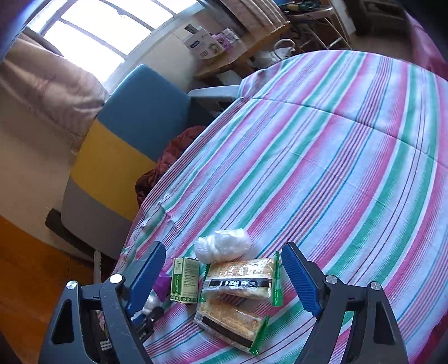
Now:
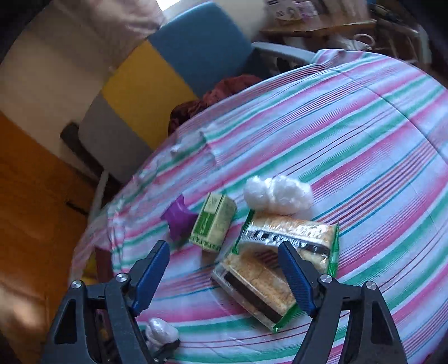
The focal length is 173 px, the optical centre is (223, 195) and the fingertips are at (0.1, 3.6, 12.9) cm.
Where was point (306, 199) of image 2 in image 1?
[243, 242]
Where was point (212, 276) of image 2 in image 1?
[195, 322]
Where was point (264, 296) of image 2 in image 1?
[233, 328]
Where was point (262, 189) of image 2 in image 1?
[206, 246]
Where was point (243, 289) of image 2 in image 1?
[217, 326]
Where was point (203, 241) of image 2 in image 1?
[179, 297]
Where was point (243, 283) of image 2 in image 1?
[216, 322]
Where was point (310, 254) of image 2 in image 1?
[253, 288]
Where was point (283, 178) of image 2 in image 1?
[219, 232]
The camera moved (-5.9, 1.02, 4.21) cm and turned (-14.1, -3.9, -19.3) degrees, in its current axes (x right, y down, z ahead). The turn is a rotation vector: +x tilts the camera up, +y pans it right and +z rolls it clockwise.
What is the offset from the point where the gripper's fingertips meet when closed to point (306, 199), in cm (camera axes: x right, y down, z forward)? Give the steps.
Match in image 1: (243, 242)
Lens distortion: too large to triangulate
Depth: about 15.8 cm
Right of the camera: about 8.4 cm
Down from the camera: about 0.3 cm
Offset = (right, down, depth) - fingertips = (8.4, 0.3, 15.8) - (0.1, 3.6, 12.9) = (8.3, -3.3, 2.9) cm
Between the fingers? no
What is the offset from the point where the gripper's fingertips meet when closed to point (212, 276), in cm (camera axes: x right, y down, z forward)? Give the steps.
Match in image 1: (195, 322)
Lens distortion: too large to triangulate
Depth: about 18.2 cm
Right of the camera: about -1.2 cm
Down from the camera: about 9.2 cm
Offset = (right, down, depth) - fingertips = (-1.2, 9.2, 18.2) - (0.1, 3.6, 12.9) = (-1.3, 5.6, 5.3) cm
Between the fingers? no
